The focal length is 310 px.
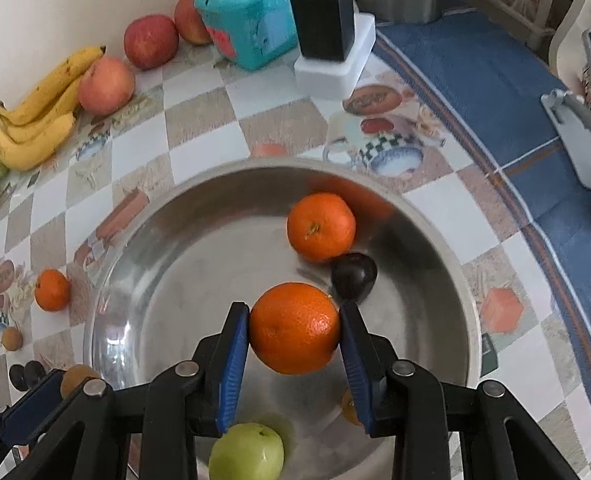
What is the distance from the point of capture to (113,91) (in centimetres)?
26.6

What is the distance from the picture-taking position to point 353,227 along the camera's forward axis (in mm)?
170

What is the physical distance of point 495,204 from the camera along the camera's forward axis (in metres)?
0.185

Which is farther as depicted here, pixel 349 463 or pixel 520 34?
pixel 520 34

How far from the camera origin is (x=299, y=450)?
0.151 meters

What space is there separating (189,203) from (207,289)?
59mm

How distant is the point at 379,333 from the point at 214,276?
11.1cm

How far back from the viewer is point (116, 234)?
0.228m

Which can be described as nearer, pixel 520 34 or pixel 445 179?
pixel 445 179

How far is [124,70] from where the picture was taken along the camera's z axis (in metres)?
0.269

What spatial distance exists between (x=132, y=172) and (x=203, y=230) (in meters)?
0.112

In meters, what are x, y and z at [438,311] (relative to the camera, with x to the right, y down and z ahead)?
(0.078, 0.039, 0.152)

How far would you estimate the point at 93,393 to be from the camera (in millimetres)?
61

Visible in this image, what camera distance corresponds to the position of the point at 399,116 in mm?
227

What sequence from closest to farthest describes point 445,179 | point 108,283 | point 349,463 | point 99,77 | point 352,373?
point 352,373 < point 349,463 < point 108,283 < point 445,179 < point 99,77

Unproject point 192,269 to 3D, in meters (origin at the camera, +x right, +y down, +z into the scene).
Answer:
(-0.071, 0.021, 0.204)

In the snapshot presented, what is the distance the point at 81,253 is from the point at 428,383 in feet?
0.916

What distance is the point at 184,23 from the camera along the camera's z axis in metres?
0.283

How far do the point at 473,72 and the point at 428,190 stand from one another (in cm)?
16.4

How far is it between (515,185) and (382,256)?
126 mm

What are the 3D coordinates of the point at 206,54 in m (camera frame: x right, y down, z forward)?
(-0.106, -0.221, 0.309)

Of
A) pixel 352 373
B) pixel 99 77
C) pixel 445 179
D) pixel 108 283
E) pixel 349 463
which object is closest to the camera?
pixel 352 373
